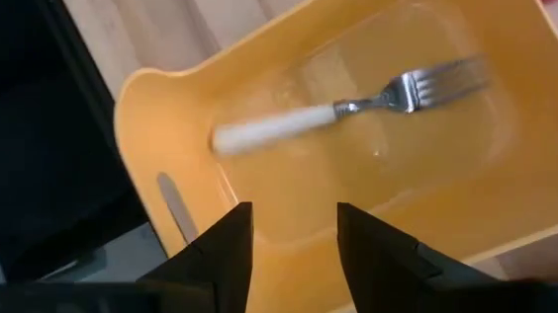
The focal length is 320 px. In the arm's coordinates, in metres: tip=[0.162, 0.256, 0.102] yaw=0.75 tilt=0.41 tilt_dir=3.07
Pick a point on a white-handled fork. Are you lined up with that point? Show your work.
White-handled fork: pixel (314, 118)
Spot straight below the gripper: (329, 176)
Error right in the image: about -0.010 m
Error up in the image: about 0.036 m
Image right, in the arm's axes = (cos(yaw), sin(yaw)) = (cos(0.75), sin(0.75)) = (0.732, 0.682)
Image up, in the arm's axes = (-sin(yaw), cos(yaw)) = (-0.682, 0.732)
Move = error right * image right + error up * image up = -0.010 * (0.732, 0.682) + 0.036 * (-0.682, 0.732) = (-0.032, 0.020) m
Target = tip + move = (0.162, 0.256) + (-0.032, 0.020) = (0.130, 0.276) m
Distance to move = sqrt((-0.032)^2 + 0.020^2) = 0.038 m
Lined up (within 0.02 m)? 0.038 >= 0.02, so no
